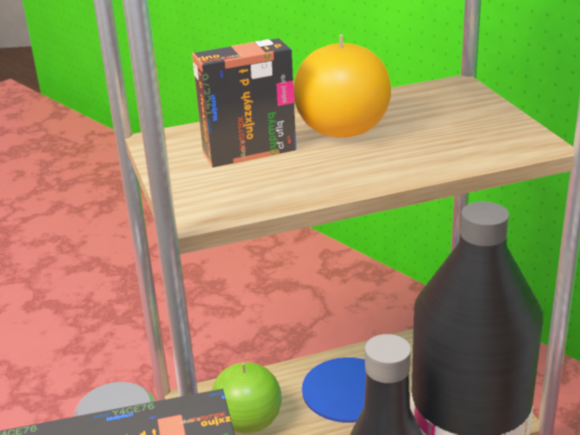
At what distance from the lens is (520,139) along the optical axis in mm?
713

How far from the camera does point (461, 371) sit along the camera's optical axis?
0.604 meters

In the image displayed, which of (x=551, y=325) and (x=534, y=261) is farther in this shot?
(x=534, y=261)

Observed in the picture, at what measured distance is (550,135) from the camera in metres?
0.716

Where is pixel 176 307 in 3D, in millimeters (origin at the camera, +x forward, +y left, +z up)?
(626, 79, -63)

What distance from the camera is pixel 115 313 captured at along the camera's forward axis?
3.404ft

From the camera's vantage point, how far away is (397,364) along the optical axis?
588 mm

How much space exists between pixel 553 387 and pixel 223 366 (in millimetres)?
338

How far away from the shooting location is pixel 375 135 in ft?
2.402

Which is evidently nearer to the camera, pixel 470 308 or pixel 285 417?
pixel 470 308

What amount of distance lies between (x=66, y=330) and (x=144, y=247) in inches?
10.38

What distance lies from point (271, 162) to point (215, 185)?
54 mm

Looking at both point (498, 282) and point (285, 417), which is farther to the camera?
point (285, 417)

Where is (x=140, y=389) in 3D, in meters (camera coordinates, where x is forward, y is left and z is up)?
(0.738, 0.123, -0.142)

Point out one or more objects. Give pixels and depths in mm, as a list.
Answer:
- coaster (336, 389): 883 mm
- bottle (476, 336): 591 mm
- box (245, 101): 677 mm

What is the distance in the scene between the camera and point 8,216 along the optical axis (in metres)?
1.245

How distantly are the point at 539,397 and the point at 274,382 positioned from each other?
0.266 m

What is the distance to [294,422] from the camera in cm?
85.2
